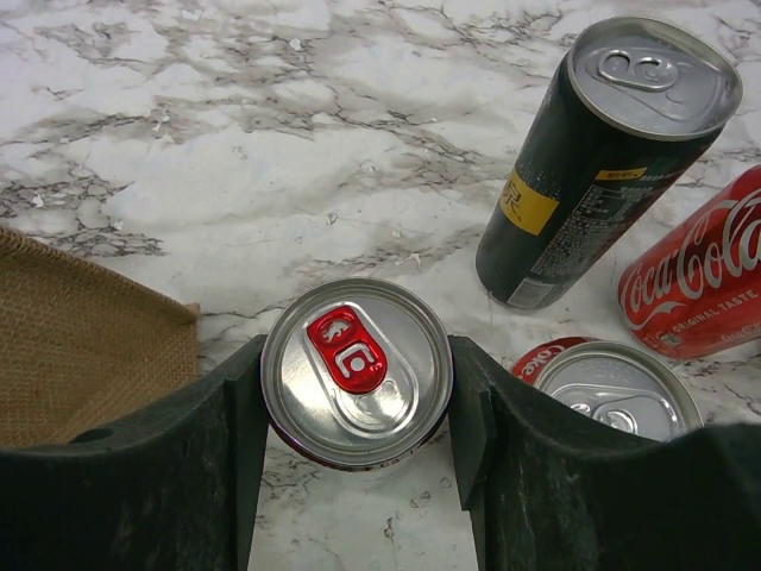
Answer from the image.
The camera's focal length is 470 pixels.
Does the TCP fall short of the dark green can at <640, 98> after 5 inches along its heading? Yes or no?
No.
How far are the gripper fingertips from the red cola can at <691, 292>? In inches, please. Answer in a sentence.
The red cola can at <691, 292> is 6.4 inches away.
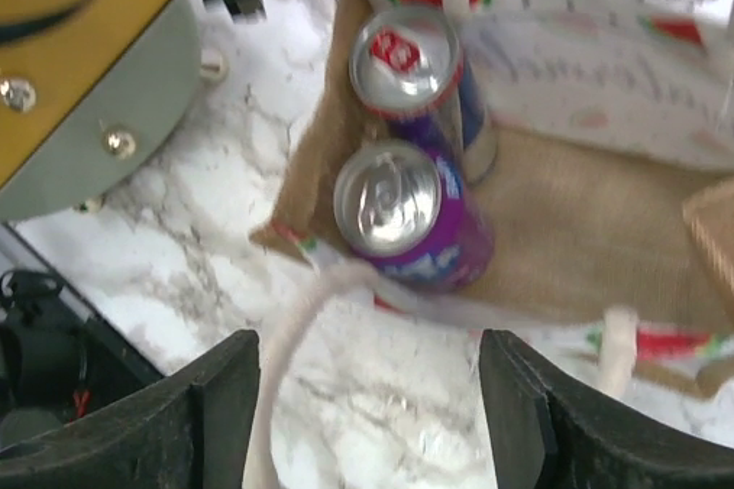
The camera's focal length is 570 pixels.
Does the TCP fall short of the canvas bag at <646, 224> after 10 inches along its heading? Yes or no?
No.
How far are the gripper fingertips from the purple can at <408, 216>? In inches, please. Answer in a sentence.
The purple can at <408, 216> is 4.8 inches away.
